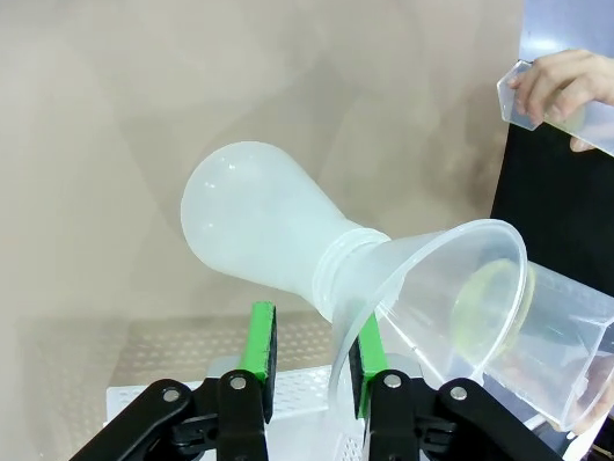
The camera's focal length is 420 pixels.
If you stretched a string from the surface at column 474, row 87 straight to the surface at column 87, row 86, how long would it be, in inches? ~14.9 inches
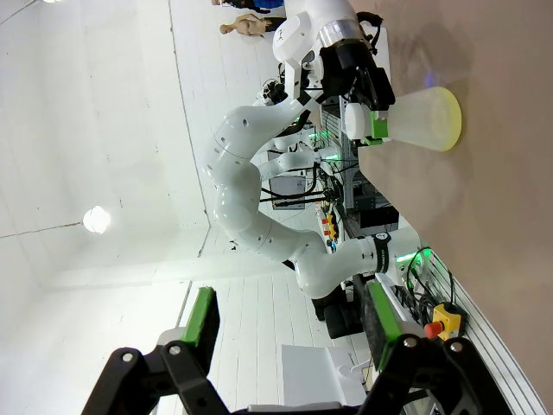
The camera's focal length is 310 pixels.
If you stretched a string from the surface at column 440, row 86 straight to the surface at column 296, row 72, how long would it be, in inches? ~9.4 inches
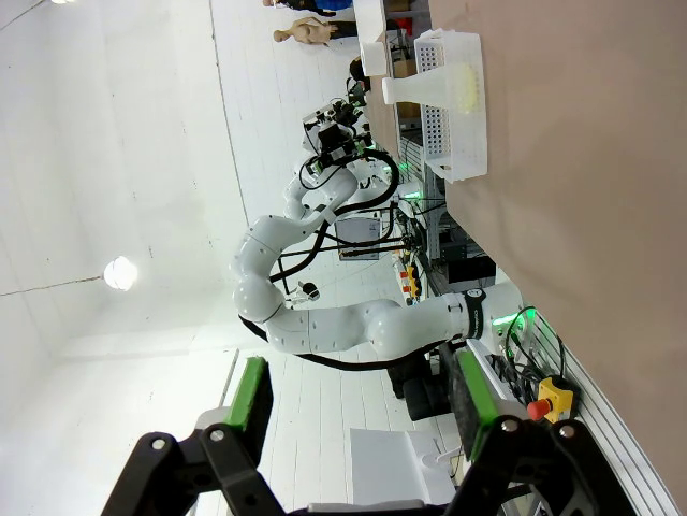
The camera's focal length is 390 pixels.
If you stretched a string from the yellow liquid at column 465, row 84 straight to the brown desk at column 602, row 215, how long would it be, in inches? ~14.5 inches
